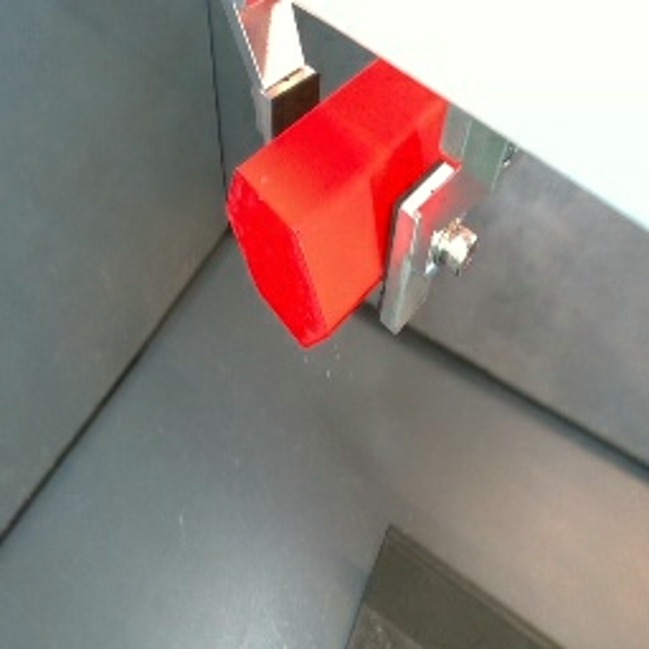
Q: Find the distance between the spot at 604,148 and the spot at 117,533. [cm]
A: 28.2 centimetres
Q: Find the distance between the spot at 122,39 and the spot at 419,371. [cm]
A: 29.3 centimetres
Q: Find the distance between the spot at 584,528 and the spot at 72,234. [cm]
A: 37.2 centimetres
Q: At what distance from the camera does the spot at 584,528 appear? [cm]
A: 25.5 centimetres
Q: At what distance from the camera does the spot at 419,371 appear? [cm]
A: 30.4 centimetres
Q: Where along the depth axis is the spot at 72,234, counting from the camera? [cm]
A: 27.1 centimetres
